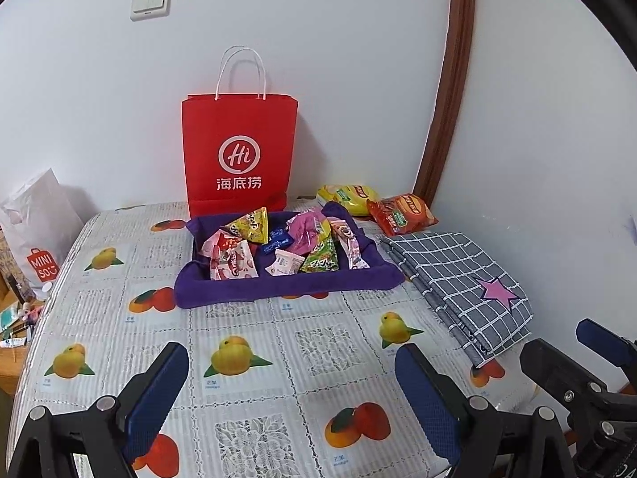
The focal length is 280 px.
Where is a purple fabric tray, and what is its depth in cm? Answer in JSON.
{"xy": [230, 290], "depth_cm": 39.9}
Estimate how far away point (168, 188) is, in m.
0.625
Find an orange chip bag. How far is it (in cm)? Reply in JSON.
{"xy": [401, 215], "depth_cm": 61.2}
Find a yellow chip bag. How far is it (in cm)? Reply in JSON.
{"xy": [343, 192], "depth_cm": 65.4}
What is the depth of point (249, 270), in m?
0.451
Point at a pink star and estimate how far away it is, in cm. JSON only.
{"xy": [498, 292], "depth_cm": 44.2}
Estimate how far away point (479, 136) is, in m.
0.554
